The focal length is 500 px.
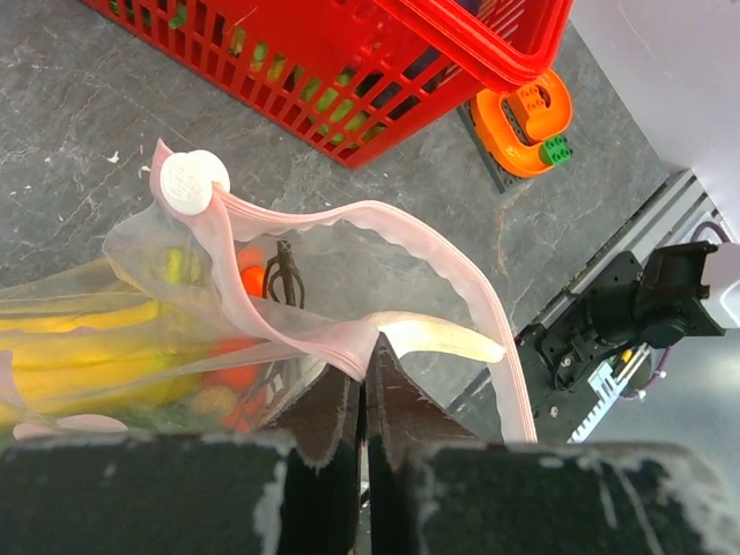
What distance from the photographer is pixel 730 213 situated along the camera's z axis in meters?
0.709

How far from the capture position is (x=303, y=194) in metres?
0.464

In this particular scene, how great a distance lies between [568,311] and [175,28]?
1.529 ft

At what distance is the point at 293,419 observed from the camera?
0.277ft

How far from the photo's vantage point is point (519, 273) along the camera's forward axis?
1.801ft

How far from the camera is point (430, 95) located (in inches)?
13.13

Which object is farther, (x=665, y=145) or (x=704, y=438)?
(x=665, y=145)

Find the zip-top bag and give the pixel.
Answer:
[132,249]

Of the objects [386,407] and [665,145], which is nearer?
[386,407]

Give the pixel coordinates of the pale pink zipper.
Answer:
(451, 264)

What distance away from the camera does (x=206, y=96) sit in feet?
1.460

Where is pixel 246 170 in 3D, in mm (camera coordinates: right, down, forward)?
(-110, -96, 447)

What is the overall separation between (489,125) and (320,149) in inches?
7.65

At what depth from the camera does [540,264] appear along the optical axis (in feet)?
1.851

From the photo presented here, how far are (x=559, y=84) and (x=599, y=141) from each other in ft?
0.355

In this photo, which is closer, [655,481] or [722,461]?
[655,481]

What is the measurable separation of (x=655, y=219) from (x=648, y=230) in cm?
2.4

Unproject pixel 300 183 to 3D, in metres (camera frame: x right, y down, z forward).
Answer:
(-0.065, -0.088, 0.465)

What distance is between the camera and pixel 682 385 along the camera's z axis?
61.5cm
